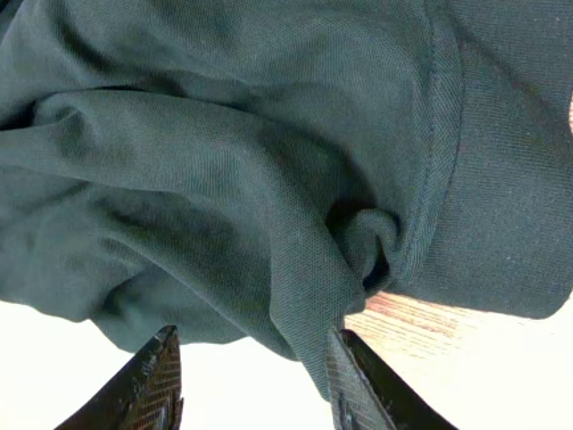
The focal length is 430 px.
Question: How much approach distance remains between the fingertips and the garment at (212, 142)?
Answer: 0.116 meters

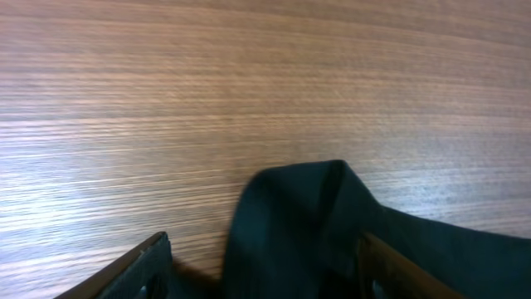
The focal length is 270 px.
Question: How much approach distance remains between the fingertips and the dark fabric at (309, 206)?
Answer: 0.060 meters

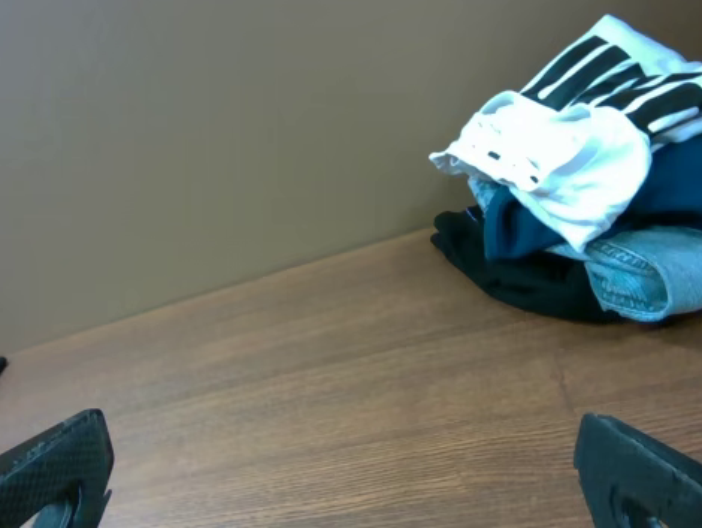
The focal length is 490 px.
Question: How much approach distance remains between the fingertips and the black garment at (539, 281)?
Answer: 0.263 meters

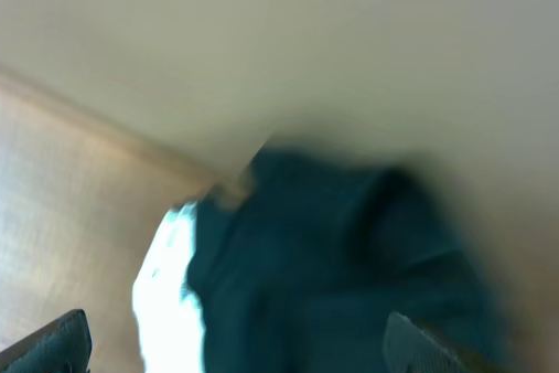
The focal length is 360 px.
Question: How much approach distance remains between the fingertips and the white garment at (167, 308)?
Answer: 0.140 meters

